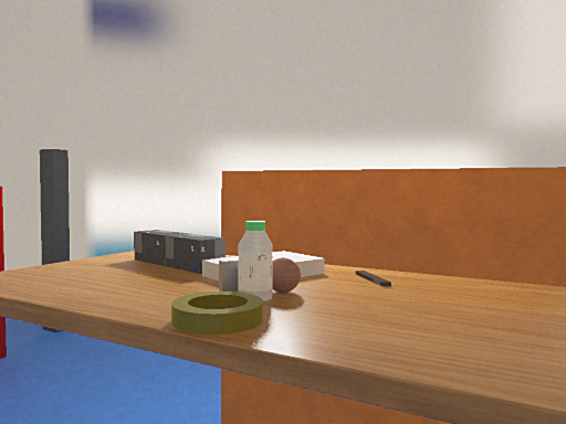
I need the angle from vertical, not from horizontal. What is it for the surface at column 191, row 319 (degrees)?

0°

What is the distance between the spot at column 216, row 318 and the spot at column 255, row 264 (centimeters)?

16.1 cm

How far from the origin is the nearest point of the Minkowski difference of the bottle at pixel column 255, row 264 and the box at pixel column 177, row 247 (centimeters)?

19.4 cm

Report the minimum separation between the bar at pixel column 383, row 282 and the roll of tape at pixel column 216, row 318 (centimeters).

27.0 cm

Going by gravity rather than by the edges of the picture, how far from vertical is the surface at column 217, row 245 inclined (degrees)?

0°

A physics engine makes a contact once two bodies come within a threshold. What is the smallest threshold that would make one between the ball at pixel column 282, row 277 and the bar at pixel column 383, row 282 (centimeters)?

15.1 cm

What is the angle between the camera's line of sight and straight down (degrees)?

87°

